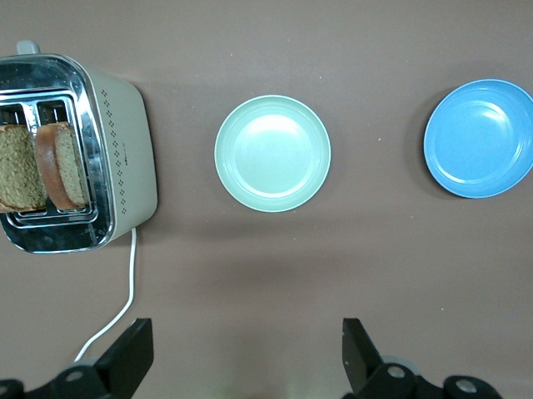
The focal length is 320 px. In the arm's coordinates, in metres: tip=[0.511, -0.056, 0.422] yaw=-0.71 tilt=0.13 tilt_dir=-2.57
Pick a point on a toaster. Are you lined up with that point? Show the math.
Toaster: at (47, 89)
Where the gripper would land: (271, 187)
Gap right in the picture: about -0.263 m
Gap up in the picture: about 0.155 m
Picture right, in the arm's axes = (cos(yaw), sin(yaw)) = (cos(-0.71), sin(-0.71)) = (0.758, -0.652)
Picture up, in the arm's axes = (-sin(yaw), cos(yaw)) = (0.652, 0.758)
Move = gap right * picture right + gap up * picture up = -0.263 * (0.758, -0.652) + 0.155 * (0.652, 0.758) = (-0.098, 0.289) m
New position = tip + move = (0.511, -0.056) + (-0.098, 0.289) = (0.413, 0.233) m
Distance to move = sqrt((-0.098)^2 + 0.289^2) = 0.305 m
Lined up (within 0.02 m)? 0.305 >= 0.02, so no
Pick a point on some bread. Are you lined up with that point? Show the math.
Bread: at (58, 154)
Where the gripper would land: (271, 187)
Gap right in the picture: about -0.235 m
Gap up in the picture: about 0.079 m
Picture right, in the arm's axes = (cos(yaw), sin(yaw)) = (cos(-0.71), sin(-0.71)) = (0.758, -0.652)
Picture up, in the arm's axes = (-sin(yaw), cos(yaw)) = (0.652, 0.758)
Move = gap right * picture right + gap up * picture up = -0.235 * (0.758, -0.652) + 0.079 * (0.652, 0.758) = (-0.127, 0.213) m
New position = tip + move = (0.511, -0.056) + (-0.127, 0.213) = (0.384, 0.157) m
Distance to move = sqrt((-0.127)^2 + 0.213^2) = 0.248 m
Lined up (within 0.02 m)? 0.248 >= 0.02, so no
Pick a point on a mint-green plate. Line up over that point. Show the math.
Mint-green plate: at (272, 149)
Where the gripper would land: (271, 187)
Gap right in the picture: about 0.003 m
Gap up in the picture: about 0.069 m
Picture right, in the arm's axes = (cos(yaw), sin(yaw)) = (cos(-0.71), sin(-0.71)) = (0.758, -0.652)
Picture up, in the arm's axes = (-sin(yaw), cos(yaw)) = (0.652, 0.758)
Move = gap right * picture right + gap up * picture up = 0.003 * (0.758, -0.652) + 0.069 * (0.652, 0.758) = (0.047, 0.050) m
New position = tip + move = (0.511, -0.056) + (0.047, 0.050) = (0.558, -0.006) m
Distance to move = sqrt(0.047^2 + 0.050^2) = 0.069 m
Lined up before the move (within 0.02 m)? 0.069 >= 0.02, so no
